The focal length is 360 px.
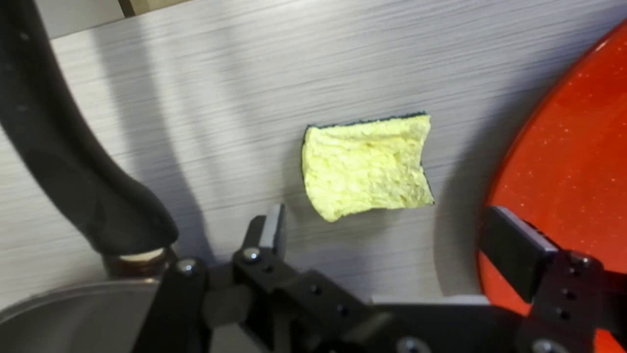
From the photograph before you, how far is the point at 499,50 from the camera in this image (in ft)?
0.568

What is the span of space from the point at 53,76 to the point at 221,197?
110 millimetres

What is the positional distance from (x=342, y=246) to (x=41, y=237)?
195mm

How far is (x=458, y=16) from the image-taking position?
16.8 cm

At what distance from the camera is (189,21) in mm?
177

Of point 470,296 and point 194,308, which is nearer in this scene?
point 194,308

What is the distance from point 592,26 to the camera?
16.7 centimetres

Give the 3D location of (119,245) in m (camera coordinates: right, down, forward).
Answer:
(-0.087, 0.030, 0.161)

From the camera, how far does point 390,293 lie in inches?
9.26

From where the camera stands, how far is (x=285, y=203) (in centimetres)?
21.4

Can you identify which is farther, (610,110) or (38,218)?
(38,218)

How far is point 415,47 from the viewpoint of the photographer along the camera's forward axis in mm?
175

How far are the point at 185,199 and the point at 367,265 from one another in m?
0.120

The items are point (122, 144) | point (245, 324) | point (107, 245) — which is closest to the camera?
point (245, 324)

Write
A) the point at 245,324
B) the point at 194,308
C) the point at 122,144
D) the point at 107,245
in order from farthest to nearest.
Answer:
1. the point at 122,144
2. the point at 107,245
3. the point at 245,324
4. the point at 194,308

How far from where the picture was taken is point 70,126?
0.129 metres

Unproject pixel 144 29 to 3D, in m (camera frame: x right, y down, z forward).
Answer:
(-0.084, -0.073, 0.178)

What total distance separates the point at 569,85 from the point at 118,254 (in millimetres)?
213

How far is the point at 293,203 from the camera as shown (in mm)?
213

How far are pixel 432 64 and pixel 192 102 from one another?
0.125 metres

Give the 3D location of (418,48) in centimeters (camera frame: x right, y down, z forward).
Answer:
(5.1, -6.3, 17.5)

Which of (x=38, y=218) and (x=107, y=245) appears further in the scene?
(x=38, y=218)

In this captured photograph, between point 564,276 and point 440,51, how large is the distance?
0.116 m
